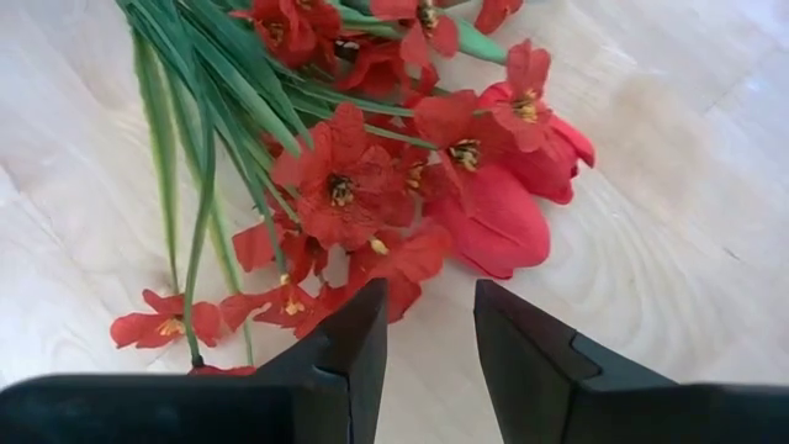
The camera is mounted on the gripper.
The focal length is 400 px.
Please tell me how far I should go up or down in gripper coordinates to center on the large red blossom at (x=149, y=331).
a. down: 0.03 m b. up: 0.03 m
a
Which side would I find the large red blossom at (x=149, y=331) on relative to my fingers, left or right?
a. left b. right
a
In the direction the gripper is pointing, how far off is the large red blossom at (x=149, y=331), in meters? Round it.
0.03 m
